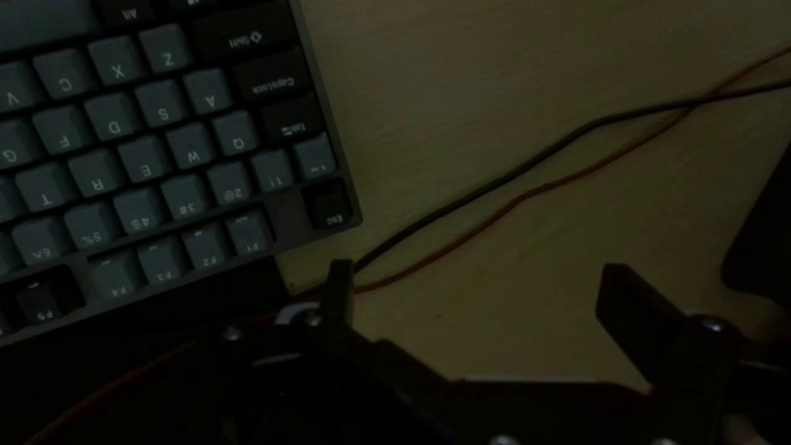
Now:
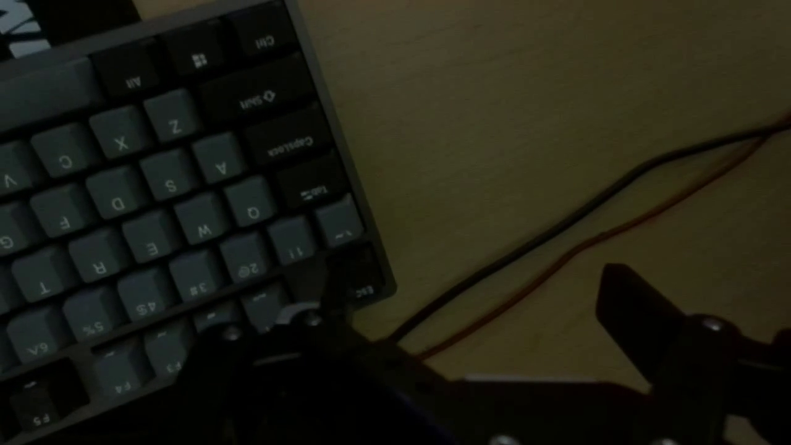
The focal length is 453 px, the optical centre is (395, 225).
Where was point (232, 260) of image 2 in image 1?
[218, 185]
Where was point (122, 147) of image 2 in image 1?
[119, 74]
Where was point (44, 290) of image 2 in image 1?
[46, 202]
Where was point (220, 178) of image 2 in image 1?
[209, 110]
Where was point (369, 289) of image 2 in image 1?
[339, 218]
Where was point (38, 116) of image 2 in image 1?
[39, 39]
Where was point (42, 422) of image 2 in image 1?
[45, 317]
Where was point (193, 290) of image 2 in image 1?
[182, 209]
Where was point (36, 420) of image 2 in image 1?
[40, 316]
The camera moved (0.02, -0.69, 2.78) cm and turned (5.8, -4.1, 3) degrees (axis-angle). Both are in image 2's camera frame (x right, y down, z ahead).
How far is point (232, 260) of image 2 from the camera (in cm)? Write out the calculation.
Match in image 1: (218, 185)
Lens distortion: small
Corrected for the turn = (218, 185) rotated by (-5.8, 4.1, -3) degrees = (254, 240)
Shift in x = 254 − 232 = 22 px
Pixels from centre = 254 − 395 = -141 px
Depth = (focal length × move right − pixels from centre × move ahead) ÷ shift = (453 × 0.02 − (-141) × 2.78) ÷ 22 = (9.06 − (-391.98)) ÷ 22 = 401.04 ÷ 22 = 18.2 cm
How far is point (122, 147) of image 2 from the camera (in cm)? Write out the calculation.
Match in image 1: (119, 74)
Lens distortion: small
Corrected for the turn = (119, 74) rotated by (-5.8, 4.1, -3) degrees = (162, 141)
Shift in x = 162 − 122 = 40 px
Pixels from centre = 162 − 395 = -233 px
Depth = (focal length × move right − pixels from centre × move ahead) ÷ shift = (453 × 0.02 − (-233) × 2.78) ÷ 40 = (9.06 − (-647.74)) ÷ 40 = 656.8 ÷ 40 = 16.4 cm
